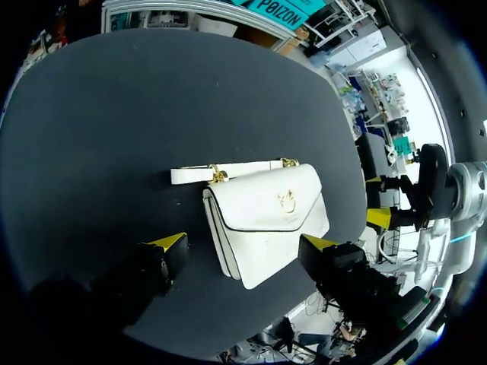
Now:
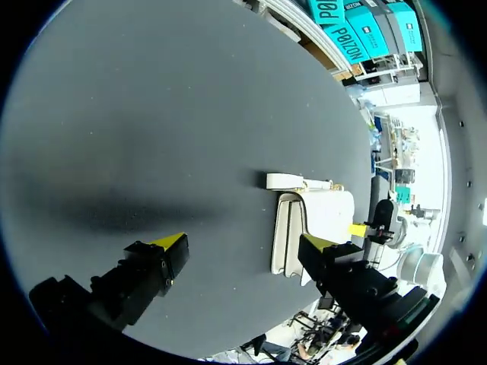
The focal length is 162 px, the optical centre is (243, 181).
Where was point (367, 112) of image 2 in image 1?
[341, 76]
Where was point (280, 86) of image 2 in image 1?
[178, 81]
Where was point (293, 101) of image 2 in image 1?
[197, 88]
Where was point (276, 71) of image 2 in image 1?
[172, 70]
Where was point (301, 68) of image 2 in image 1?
[209, 53]
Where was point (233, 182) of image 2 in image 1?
[139, 188]
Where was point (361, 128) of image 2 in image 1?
[320, 86]
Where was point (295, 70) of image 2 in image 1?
[199, 58]
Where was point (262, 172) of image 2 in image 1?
[167, 170]
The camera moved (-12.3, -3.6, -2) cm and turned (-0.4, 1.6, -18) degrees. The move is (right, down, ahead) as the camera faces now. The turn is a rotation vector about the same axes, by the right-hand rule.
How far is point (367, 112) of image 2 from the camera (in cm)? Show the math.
In image 1: (341, 76)
Lens distortion: too large to triangulate
Depth ≈ 297.8 cm
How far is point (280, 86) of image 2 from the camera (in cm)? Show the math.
In image 1: (178, 81)
Lens distortion: too large to triangulate
Depth ≈ 23.8 cm
